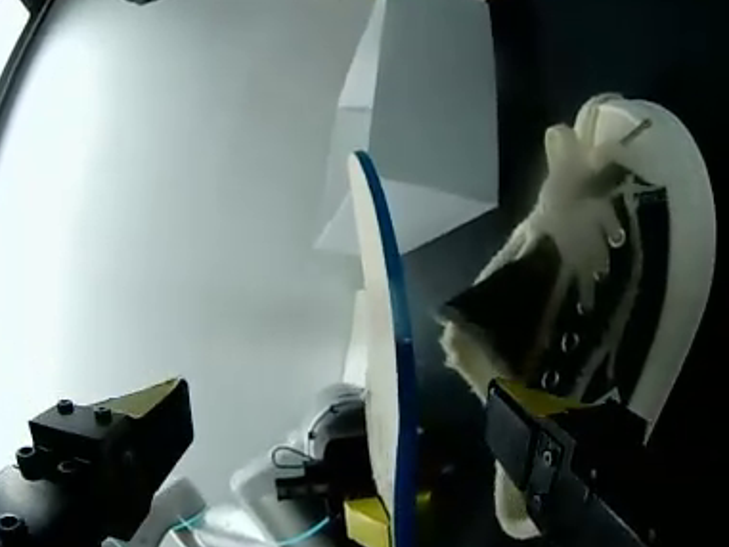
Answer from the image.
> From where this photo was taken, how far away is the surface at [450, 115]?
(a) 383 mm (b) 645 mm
(a) 383 mm
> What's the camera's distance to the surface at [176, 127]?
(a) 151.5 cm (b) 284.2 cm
(a) 151.5 cm
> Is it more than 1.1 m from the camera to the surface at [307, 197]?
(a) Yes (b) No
(a) Yes
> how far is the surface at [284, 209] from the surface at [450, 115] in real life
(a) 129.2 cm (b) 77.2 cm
(a) 129.2 cm
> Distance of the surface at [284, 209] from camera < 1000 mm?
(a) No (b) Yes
(a) No
